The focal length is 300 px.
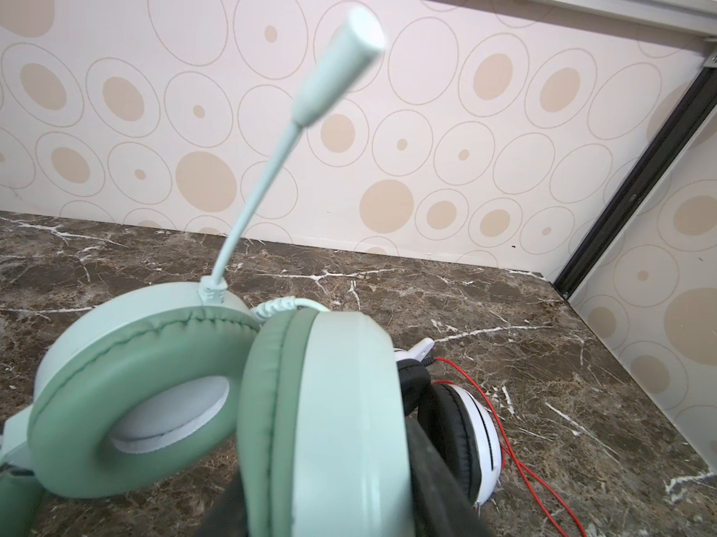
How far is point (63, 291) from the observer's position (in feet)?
1.32

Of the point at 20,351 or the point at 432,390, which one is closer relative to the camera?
the point at 432,390

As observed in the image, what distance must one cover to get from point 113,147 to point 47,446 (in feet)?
1.78

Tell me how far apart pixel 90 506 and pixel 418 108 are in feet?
1.95

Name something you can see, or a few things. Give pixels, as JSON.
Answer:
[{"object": "mint-green headset", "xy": [134, 386]}]

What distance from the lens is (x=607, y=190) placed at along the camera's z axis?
59.5 cm

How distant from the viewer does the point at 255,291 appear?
478mm

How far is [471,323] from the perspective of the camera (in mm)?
520

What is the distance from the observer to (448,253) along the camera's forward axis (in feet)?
2.15

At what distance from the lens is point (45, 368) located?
10.4 centimetres

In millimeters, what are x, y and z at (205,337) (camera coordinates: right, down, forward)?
(-62, 26, 118)

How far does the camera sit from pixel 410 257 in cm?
64.8

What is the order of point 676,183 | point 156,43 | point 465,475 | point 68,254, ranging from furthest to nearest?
point 676,183 → point 68,254 → point 156,43 → point 465,475

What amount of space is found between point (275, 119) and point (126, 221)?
34.5 cm

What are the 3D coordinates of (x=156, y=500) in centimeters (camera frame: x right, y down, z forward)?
(-17.9, 19.2, 25.9)

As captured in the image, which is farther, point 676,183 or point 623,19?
point 676,183

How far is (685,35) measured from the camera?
0.46m

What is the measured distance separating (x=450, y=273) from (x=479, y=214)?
0.403 ft
